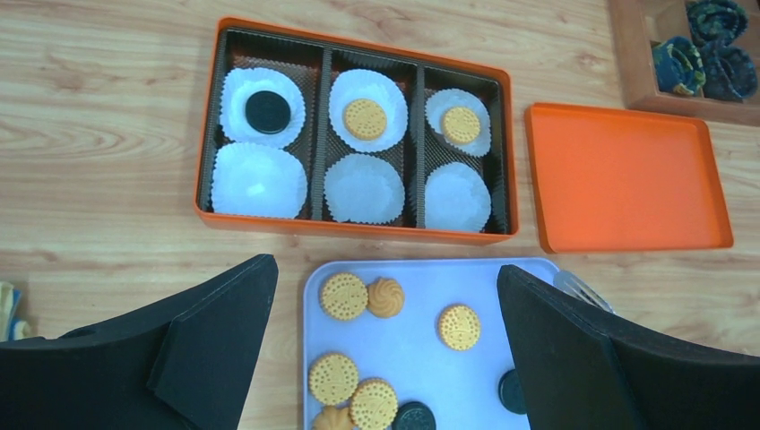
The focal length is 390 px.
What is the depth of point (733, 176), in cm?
60.3
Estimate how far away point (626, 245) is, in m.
0.516
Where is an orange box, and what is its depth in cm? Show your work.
Pixel: (309, 55)
Edges: (206, 120), (512, 147)
Apparent span = √((512 − 206)² + (147 − 120)²) = 307 px
Physical span ≈ 32.2 cm
Distance from the camera = focal length × physical span ÷ apparent span = 390 × 32.2 ÷ 307 = 40.9 cm
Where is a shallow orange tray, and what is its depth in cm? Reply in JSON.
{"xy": [626, 181], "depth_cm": 53.9}
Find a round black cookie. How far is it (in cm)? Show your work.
Pixel: (267, 107)
Edges: (247, 100), (287, 124)
Apparent span = √((287 − 247)² + (124 − 100)²) = 47 px
Physical span ≈ 4.7 cm
Distance from the camera = focal length × physical span ÷ apparent span = 390 × 4.7 ÷ 47 = 39.0 cm
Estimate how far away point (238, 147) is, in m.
0.378
